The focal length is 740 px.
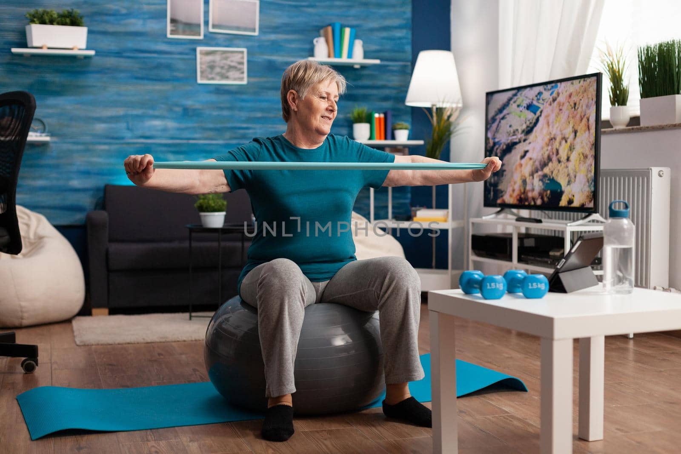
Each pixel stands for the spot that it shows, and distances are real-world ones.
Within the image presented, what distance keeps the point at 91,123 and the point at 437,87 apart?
232 cm

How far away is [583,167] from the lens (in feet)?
11.3

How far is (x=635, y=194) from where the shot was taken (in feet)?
11.7

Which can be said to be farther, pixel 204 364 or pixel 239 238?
pixel 239 238

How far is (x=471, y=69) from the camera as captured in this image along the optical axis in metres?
5.14

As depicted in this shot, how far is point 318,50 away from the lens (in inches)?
206

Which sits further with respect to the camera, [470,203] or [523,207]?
[470,203]

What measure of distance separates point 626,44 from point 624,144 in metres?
0.55

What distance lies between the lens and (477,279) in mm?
1678

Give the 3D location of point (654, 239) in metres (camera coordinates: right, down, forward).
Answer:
(1.49, 0.06, 3.50)

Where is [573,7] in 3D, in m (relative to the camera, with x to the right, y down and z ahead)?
(1.27, -1.19, 4.02)

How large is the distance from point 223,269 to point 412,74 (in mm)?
2085

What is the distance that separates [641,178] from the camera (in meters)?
3.52

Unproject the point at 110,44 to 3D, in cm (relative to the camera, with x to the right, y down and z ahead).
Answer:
(-154, -122, 495)

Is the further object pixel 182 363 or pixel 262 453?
pixel 182 363

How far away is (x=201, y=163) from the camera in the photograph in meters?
1.86

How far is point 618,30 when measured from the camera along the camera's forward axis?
397 centimetres

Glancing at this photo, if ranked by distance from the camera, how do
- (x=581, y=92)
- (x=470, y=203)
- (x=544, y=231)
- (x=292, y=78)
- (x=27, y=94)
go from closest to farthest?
1. (x=292, y=78)
2. (x=27, y=94)
3. (x=581, y=92)
4. (x=544, y=231)
5. (x=470, y=203)

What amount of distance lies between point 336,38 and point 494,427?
368 centimetres

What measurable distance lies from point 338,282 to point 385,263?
7.3 inches

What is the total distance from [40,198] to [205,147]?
114 centimetres

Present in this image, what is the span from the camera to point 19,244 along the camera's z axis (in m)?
2.92

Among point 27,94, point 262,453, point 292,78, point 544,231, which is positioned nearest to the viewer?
point 262,453
